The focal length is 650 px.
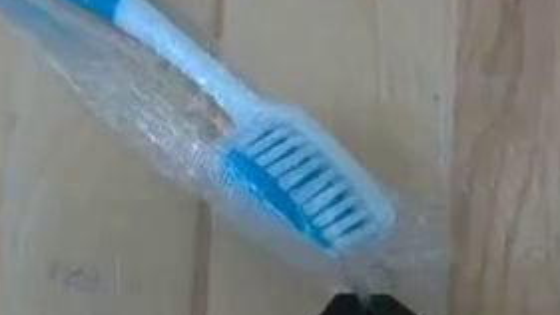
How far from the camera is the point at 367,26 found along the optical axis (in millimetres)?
121

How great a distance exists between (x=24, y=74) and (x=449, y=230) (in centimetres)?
8.9

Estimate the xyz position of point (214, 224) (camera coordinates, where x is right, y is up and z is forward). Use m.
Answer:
(-0.012, -0.013, 0.122)

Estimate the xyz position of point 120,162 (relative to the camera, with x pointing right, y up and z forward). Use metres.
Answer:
(-0.031, -0.001, 0.127)

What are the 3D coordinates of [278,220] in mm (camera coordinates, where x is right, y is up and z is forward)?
(0, -12, 119)

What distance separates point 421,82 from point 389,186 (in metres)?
0.020

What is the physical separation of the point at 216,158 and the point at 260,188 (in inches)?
0.48

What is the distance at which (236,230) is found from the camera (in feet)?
0.396

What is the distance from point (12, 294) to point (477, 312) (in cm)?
8.9

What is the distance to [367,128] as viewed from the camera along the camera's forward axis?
119 mm

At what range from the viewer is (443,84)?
117mm

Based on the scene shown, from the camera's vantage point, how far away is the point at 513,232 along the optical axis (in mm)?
111

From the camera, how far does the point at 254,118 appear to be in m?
0.121

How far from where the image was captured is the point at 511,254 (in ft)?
0.364

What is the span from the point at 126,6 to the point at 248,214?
0.046 meters

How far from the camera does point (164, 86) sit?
12.7 centimetres

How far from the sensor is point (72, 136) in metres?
0.129

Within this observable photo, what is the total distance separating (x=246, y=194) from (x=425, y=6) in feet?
0.155
